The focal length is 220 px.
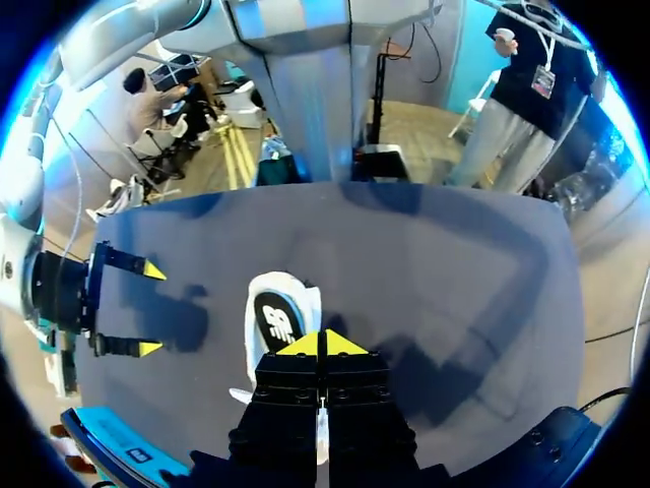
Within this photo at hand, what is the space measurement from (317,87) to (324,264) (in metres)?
0.462

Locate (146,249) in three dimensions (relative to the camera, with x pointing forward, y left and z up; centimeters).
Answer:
(41.1, 44.9, -0.1)

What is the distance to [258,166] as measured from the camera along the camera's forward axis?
3.416 ft

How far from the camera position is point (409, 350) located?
0.934ft

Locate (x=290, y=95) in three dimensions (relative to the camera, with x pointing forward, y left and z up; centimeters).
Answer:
(48.9, 9.1, 43.6)

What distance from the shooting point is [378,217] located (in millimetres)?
377

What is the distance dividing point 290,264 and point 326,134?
1.527 ft

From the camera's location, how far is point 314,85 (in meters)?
0.444

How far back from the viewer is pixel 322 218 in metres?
0.387

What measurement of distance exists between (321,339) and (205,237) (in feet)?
1.280

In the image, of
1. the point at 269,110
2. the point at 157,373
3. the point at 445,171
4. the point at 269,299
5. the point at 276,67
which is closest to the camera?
the point at 269,299

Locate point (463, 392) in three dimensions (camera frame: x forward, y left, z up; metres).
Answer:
(0.239, -0.233, -0.238)

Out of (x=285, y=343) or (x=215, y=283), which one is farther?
(x=215, y=283)

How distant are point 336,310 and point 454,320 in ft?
0.650

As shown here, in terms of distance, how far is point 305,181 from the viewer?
0.882 metres

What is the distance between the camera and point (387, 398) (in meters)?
0.064

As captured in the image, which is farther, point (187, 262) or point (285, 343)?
point (187, 262)

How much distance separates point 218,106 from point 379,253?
2595 mm

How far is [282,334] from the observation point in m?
0.244

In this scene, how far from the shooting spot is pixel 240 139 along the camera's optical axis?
1.698m

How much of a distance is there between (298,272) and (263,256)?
0.233 ft

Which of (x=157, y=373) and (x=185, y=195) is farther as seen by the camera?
(x=185, y=195)

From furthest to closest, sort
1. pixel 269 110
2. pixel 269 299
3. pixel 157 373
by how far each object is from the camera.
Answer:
pixel 269 110 → pixel 157 373 → pixel 269 299
